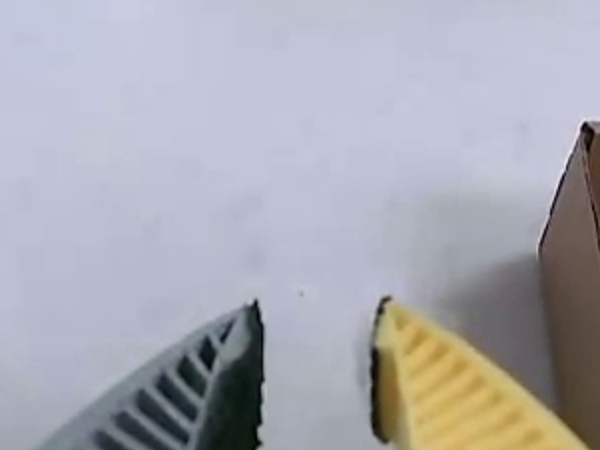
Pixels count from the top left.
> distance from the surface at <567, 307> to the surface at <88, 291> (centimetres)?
That's roughly 13.1 centimetres.
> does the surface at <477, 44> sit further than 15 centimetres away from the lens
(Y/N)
Y
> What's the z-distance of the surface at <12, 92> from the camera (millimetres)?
310 millimetres, roughly.
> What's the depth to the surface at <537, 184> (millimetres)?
292 millimetres or so.
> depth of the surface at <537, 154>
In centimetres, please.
About 30.1 centimetres from the camera.
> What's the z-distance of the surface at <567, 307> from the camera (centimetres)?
The surface at <567, 307> sits about 23.7 centimetres away.
